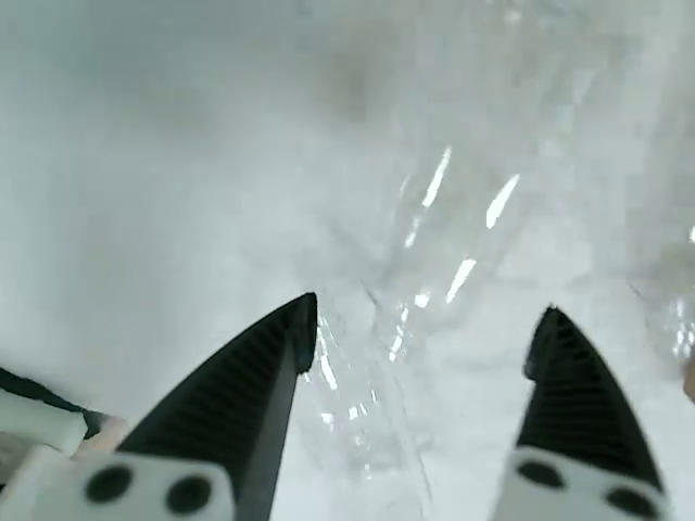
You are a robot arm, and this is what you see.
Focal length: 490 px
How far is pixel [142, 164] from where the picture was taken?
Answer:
Along the camera's viewing axis, pixel [142, 164] is 0.15 metres out.
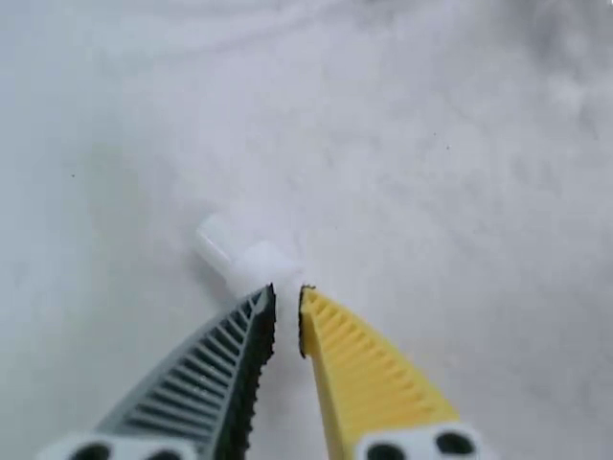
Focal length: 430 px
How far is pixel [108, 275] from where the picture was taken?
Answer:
Along the camera's viewing axis, pixel [108, 275] is 0.18 metres out.
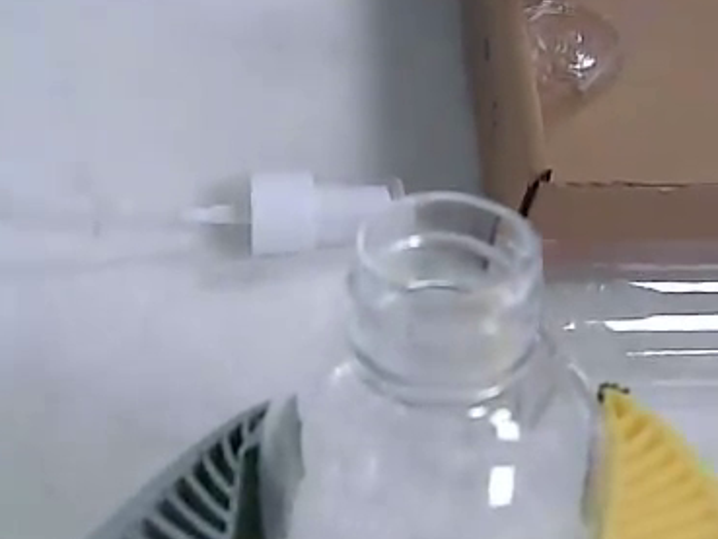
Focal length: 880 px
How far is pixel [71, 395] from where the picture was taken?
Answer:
Along the camera's viewing axis, pixel [71, 395] is 0.22 metres out.
